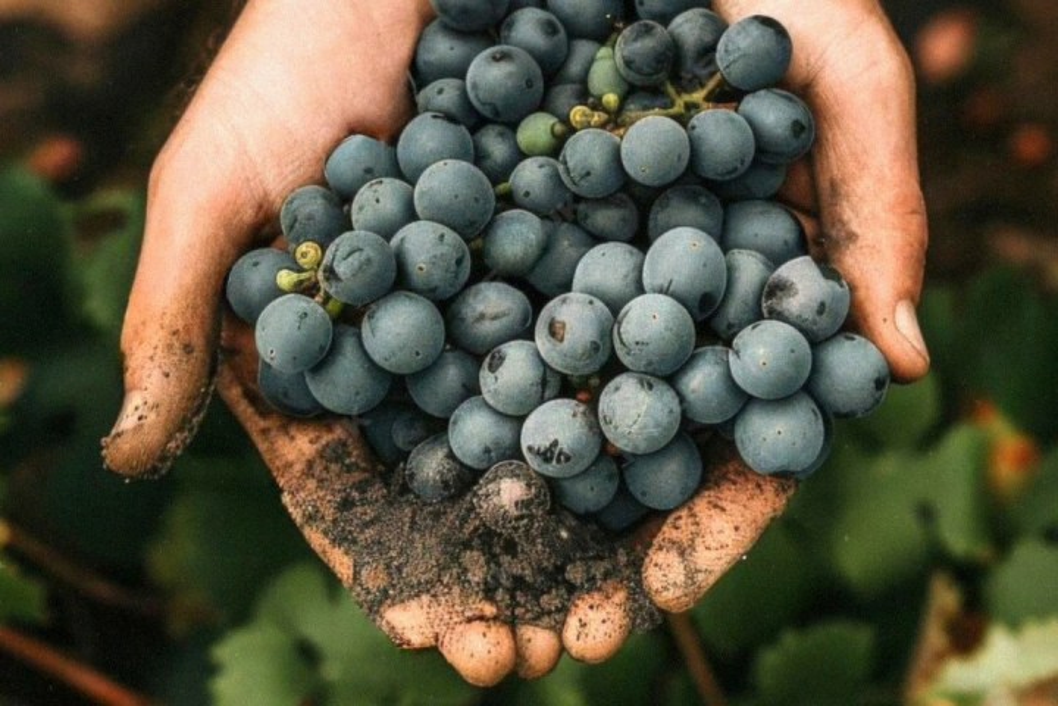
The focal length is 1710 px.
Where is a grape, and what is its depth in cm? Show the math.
Pixel: (347, 375)
Edge pixels: (335, 325), (357, 414)
Size in pixels = √((357 - 335)² + (414 - 325)²) = 92 px
Real size ≈ 1.6 cm
Depth = focal length × real size / size in pixels = 1710 × 1.6 / 92 = 29.7 cm
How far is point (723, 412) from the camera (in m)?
0.294
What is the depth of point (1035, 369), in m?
0.401
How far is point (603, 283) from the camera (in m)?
0.299
